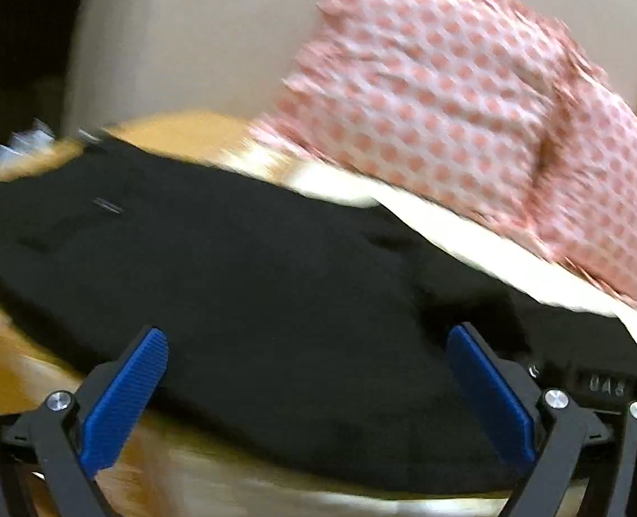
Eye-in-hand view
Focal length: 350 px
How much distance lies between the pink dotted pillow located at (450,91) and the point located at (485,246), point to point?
0.253m
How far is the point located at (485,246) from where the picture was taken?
0.453m
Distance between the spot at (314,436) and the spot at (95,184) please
0.220m
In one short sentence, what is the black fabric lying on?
It is lying on a shiny yellow and cream surface.
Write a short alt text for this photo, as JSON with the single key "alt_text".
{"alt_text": "Blue-padded gripper fingers in front of a dark cloth, with pink dotted pillows behind it"}
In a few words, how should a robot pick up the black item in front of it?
Pinch an edge and lift gently.
